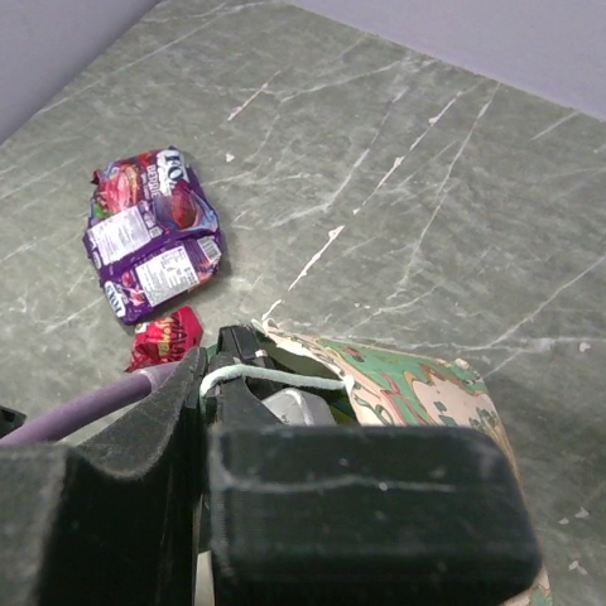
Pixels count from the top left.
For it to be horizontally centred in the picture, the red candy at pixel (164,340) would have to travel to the right.
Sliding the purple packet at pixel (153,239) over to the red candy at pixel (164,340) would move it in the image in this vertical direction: down.
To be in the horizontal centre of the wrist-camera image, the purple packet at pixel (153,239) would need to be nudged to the right.
